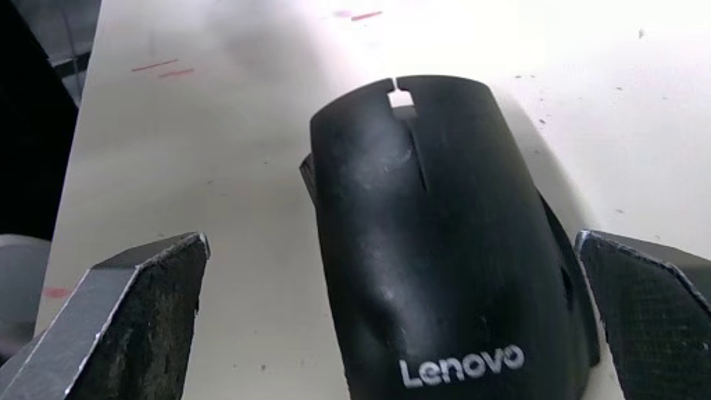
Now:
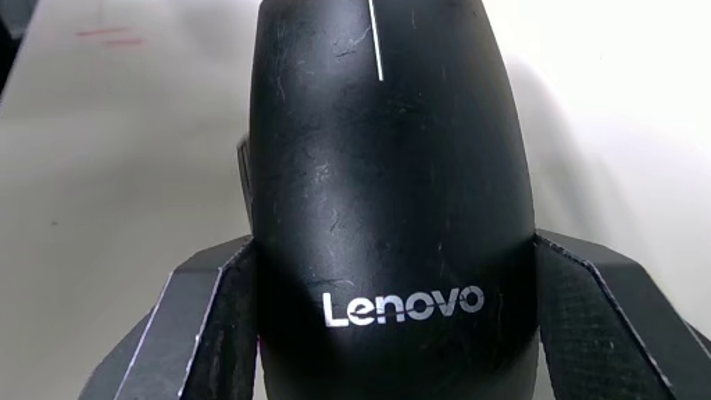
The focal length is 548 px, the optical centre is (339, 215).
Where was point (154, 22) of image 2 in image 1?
[202, 52]
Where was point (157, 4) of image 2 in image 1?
[202, 34]
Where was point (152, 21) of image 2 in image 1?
[199, 51]
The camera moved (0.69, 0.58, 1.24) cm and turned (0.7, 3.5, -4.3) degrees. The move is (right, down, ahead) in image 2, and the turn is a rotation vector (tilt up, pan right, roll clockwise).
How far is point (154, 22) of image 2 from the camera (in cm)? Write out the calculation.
Match in image 1: (202, 52)
Lens distortion: small
Without the rotation = (202, 52) rotated by (-0.7, -3.5, 4.3) degrees = (179, 45)
Disparity in x = 179 - 154 = 25 px
Pixels from centre = 179 - 339 = -160 px
Depth = (focal length * move right - pixels from centre * move ahead) / disparity = (548 * 0.69 - (-160) * 1.24) / 25 = (378.12 - (-198.4)) / 25 = 576.52 / 25 = 23.1 cm
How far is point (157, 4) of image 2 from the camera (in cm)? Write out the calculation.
Match in image 1: (202, 34)
Lens distortion: small
Without the rotation = (202, 34) rotated by (-0.7, -3.5, 4.3) degrees = (181, 27)
Disparity in x = 181 - 157 = 24 px
Pixels from centre = 181 - 339 = -158 px
Depth = (focal length * move right - pixels from centre * move ahead) / disparity = (548 * 0.69 - (-158) * 1.24) / 24 = (378.12 - (-195.92)) / 24 = 574.04 / 24 = 23.9 cm
